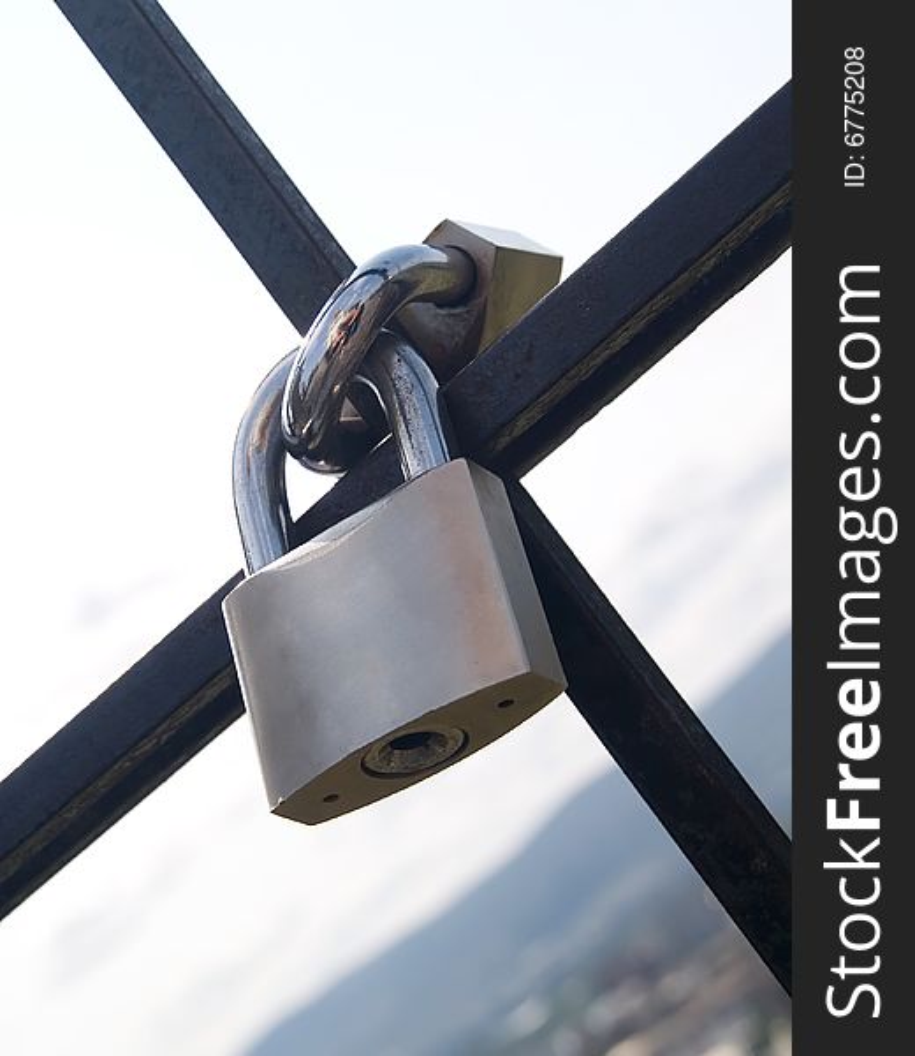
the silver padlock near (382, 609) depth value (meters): 0.358
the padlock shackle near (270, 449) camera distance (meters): 0.400
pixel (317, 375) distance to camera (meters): 0.380
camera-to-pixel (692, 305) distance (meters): 0.373
